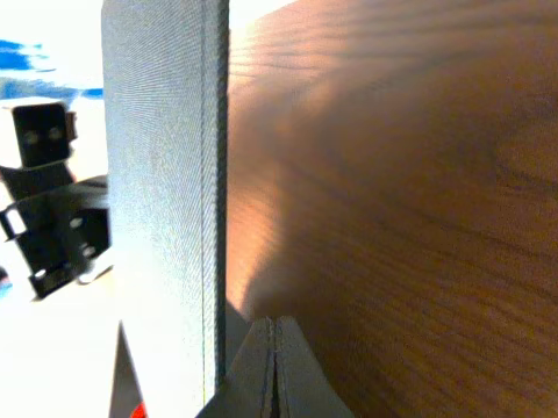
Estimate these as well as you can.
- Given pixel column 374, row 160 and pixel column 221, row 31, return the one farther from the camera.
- It's pixel column 374, row 160.
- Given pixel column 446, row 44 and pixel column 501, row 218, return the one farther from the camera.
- It's pixel column 446, row 44.
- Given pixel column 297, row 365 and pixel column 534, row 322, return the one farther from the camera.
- It's pixel column 534, row 322.
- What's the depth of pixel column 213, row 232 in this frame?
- 7.9 cm, roughly.
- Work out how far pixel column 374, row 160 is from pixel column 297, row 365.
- Somewhere around 15.4 cm.
